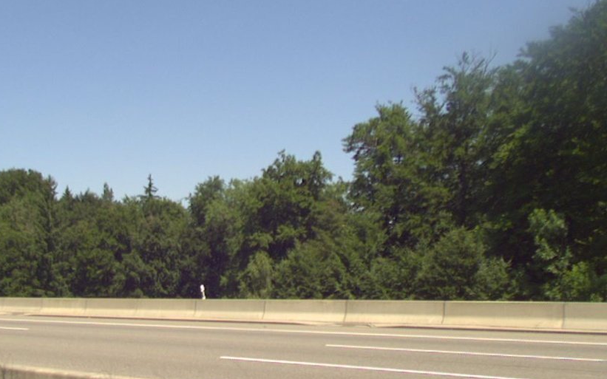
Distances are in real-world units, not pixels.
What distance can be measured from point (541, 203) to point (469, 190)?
1375 cm

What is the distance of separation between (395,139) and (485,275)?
26022 mm

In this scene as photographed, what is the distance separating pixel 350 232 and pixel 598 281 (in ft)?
79.7

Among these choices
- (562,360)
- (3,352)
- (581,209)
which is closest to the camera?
(562,360)

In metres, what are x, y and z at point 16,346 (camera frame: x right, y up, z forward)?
(-7.02, -3.70, 17.09)

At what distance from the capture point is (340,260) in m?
64.9

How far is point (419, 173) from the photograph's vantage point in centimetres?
7003

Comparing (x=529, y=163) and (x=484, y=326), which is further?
(x=529, y=163)

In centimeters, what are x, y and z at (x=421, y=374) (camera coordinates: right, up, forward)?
(184, -286, 1186)

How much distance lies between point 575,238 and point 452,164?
1667 cm

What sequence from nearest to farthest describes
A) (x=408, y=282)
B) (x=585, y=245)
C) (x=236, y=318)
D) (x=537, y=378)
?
(x=537, y=378)
(x=236, y=318)
(x=585, y=245)
(x=408, y=282)

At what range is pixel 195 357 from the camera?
47.7 feet

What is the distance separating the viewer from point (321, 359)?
46.7ft

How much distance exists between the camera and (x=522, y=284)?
50.4 meters

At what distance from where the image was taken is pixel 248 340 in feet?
62.2

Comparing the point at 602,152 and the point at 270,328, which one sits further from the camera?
the point at 602,152

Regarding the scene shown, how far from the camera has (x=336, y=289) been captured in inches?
2380

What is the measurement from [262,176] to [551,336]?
58659 mm

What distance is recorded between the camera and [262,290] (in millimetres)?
67172

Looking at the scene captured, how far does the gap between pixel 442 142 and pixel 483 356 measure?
5361 cm

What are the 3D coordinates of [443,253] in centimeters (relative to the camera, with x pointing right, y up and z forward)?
(961, -442, 5341)

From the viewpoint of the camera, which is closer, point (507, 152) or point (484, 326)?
point (484, 326)

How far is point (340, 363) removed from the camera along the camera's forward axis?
1340 centimetres
